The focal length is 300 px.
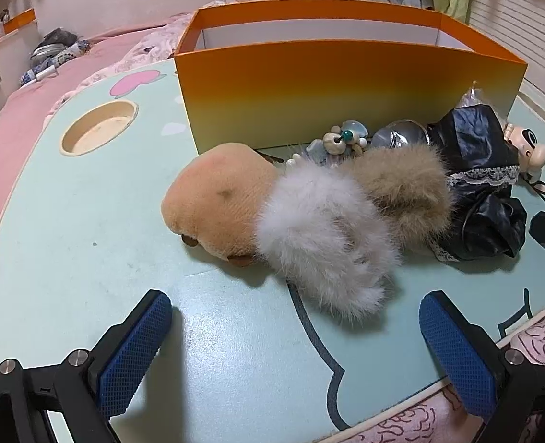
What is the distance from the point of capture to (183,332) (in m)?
0.112

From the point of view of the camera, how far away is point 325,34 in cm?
22.8

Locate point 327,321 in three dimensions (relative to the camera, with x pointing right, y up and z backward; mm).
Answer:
(22, -41, -112)

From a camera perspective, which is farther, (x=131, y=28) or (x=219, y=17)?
(x=131, y=28)

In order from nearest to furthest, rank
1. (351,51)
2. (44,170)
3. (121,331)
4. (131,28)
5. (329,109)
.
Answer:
(121,331) → (351,51) → (329,109) → (44,170) → (131,28)

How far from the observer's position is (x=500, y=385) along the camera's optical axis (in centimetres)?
5.1

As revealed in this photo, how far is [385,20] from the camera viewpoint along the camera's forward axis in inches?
8.49

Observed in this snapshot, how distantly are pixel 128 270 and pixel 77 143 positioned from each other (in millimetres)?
164

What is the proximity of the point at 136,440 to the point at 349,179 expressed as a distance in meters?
0.129

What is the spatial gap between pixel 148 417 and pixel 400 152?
0.492 feet

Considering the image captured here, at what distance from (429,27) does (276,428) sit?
338 mm

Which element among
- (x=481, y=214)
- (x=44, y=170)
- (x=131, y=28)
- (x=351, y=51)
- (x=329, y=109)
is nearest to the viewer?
(x=481, y=214)

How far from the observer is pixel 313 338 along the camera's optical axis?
109mm

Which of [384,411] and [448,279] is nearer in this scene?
[384,411]

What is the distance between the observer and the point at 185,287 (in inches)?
4.94

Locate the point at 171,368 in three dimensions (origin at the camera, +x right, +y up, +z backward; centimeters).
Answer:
(-4.1, -5.9, -10.2)

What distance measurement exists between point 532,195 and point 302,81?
167mm

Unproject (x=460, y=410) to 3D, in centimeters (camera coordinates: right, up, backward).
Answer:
(7.2, -7.6, -8.0)

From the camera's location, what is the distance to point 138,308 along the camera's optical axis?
97 millimetres

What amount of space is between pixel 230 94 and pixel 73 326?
142 mm

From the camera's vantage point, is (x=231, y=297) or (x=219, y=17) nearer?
(x=231, y=297)

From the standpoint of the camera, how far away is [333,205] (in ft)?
0.311

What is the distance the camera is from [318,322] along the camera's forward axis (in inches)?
4.43
